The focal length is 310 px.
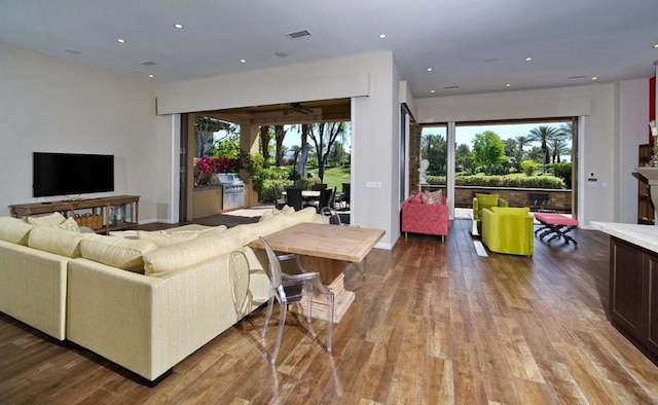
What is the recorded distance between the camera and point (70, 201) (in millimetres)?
5555

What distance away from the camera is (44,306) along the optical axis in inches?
92.7

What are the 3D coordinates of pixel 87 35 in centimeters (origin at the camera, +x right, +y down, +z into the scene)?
(-367, -254, 474)

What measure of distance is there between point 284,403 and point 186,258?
1.11m

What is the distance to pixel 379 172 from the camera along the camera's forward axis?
5.51 meters

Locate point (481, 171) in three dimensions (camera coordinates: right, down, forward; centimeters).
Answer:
(589, -121, 1200)

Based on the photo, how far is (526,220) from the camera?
485 centimetres

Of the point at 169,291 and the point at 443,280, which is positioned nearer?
the point at 169,291

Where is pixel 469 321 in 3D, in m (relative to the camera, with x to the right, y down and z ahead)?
(1.25, 1.06, 2.77)

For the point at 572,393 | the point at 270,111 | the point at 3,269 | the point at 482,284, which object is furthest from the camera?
the point at 270,111

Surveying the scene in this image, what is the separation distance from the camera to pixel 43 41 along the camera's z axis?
16.2 feet

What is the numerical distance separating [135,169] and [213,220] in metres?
2.15

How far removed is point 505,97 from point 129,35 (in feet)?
26.7

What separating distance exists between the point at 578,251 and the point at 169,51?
780cm

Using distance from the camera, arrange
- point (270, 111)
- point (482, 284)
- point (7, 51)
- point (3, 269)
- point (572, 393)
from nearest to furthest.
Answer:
point (572, 393) < point (3, 269) < point (482, 284) < point (7, 51) < point (270, 111)

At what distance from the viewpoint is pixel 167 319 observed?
191 centimetres

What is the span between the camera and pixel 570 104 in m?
7.30

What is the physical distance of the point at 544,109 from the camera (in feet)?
24.6

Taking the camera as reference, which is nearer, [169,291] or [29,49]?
[169,291]

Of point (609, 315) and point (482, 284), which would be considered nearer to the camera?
point (609, 315)

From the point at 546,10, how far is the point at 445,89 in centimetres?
387

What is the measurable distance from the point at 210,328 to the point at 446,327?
6.29 feet

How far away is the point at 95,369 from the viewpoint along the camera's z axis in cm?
206
